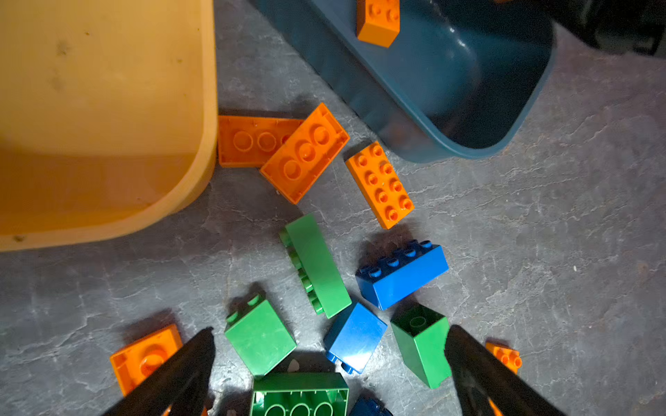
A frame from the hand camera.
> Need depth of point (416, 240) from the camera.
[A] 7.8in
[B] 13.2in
[A]
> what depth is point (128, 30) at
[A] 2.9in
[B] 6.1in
[B]
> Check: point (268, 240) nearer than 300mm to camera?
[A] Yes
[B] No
[A]
